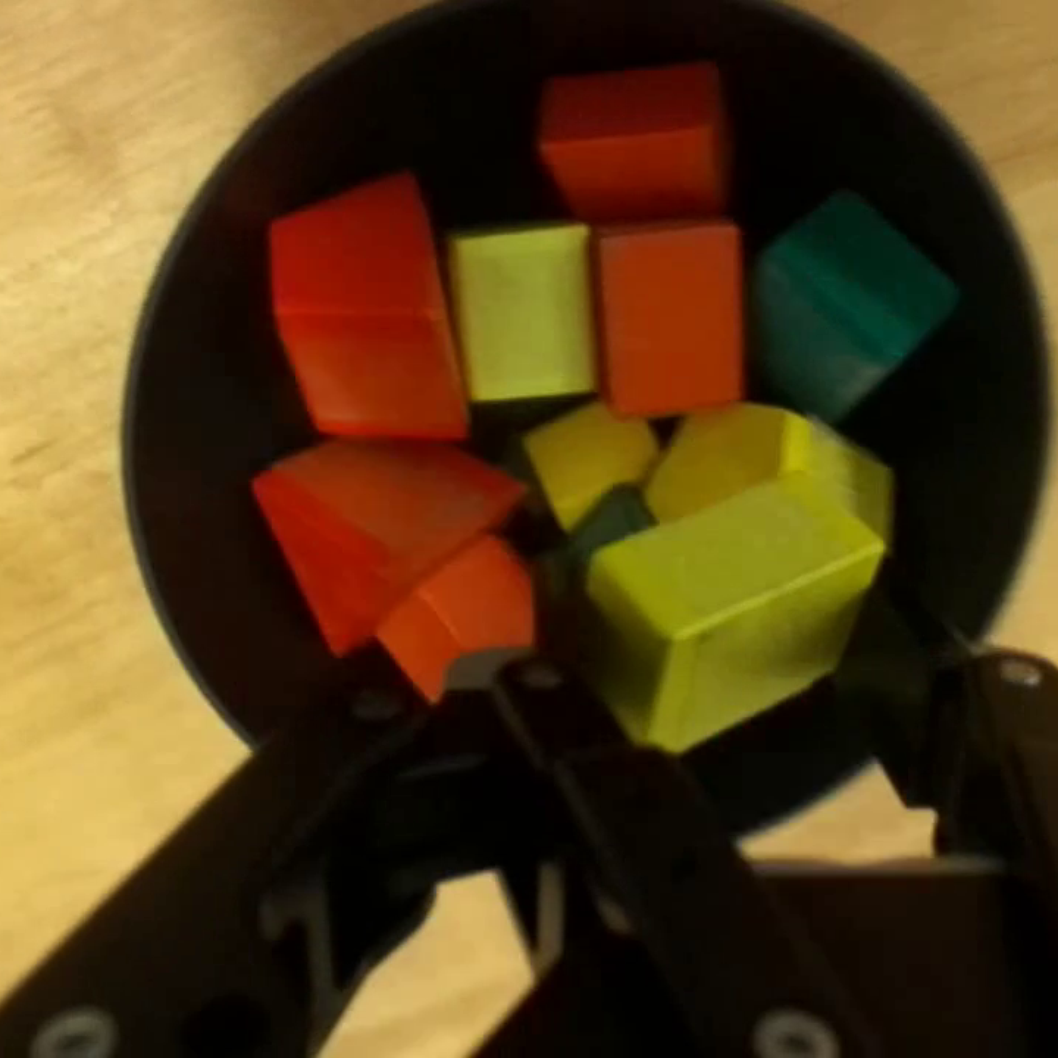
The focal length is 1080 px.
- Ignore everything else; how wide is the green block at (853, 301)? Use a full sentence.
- The breadth of the green block at (853, 301) is about 3.7 cm.
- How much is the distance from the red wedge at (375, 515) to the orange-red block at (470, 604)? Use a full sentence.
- Going straight from the red wedge to the orange-red block at (470, 604) covers 2.7 cm.
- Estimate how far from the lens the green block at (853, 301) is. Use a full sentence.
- By my estimate, the green block at (853, 301) is 20.7 cm from the camera.
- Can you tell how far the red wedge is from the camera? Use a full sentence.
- Relative to the camera, the red wedge sits at a depth of 21.9 cm.
